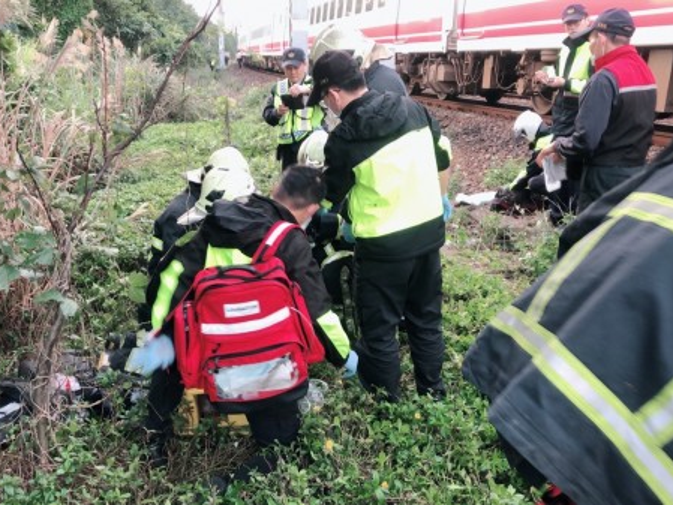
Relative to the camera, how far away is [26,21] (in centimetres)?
364

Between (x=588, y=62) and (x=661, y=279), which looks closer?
(x=661, y=279)

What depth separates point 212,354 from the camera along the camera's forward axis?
223 cm

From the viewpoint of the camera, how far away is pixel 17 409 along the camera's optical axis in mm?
2686

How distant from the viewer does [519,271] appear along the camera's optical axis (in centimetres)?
479

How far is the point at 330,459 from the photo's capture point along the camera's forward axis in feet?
8.28

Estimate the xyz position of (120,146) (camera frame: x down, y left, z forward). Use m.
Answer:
(-0.37, 0.76, 2.14)

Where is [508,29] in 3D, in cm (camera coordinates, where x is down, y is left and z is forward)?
(-329, -253, 921)

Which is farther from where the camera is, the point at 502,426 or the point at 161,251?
the point at 161,251

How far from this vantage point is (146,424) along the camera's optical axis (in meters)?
2.62

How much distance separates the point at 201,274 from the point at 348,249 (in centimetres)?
147

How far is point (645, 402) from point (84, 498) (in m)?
2.12

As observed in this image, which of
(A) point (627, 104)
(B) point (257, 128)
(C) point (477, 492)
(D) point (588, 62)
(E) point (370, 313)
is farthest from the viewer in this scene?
(B) point (257, 128)

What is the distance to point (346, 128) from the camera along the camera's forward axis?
2659 mm

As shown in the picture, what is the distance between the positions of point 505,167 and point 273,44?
20.8 meters

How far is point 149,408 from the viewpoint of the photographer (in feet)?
8.72

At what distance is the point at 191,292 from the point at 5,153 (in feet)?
6.11

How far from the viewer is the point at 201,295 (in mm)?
2194

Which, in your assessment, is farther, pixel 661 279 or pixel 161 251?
pixel 161 251

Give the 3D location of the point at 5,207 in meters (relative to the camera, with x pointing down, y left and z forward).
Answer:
(-0.23, 1.70, 3.09)

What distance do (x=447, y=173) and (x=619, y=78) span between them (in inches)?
54.8

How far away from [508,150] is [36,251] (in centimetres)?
711

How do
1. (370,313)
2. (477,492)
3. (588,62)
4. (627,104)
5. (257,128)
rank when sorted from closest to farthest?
1. (477,492)
2. (370,313)
3. (627,104)
4. (588,62)
5. (257,128)
